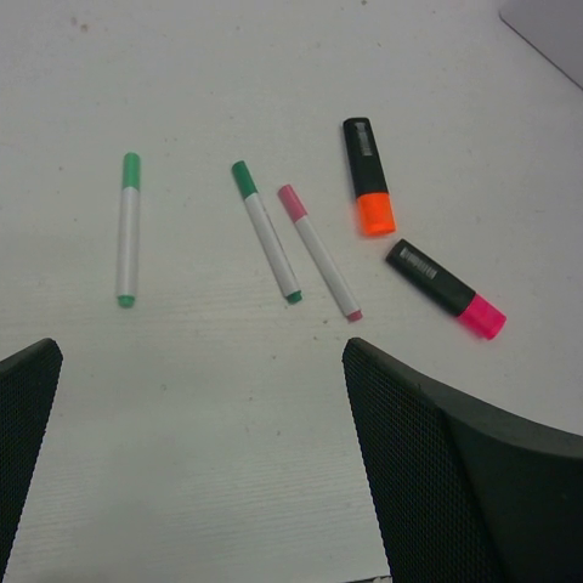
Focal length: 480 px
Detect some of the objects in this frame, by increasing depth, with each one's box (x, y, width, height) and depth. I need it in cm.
1. green and white marker: [117, 153, 24, 156]; 36.6 cm
2. green and white marker: [232, 162, 69, 142]; 36.9 cm
3. pink and white marker: [278, 185, 84, 137]; 37.2 cm
4. black and pink highlighter: [386, 239, 120, 101]; 37.5 cm
5. black and orange highlighter: [343, 118, 53, 119]; 38.6 cm

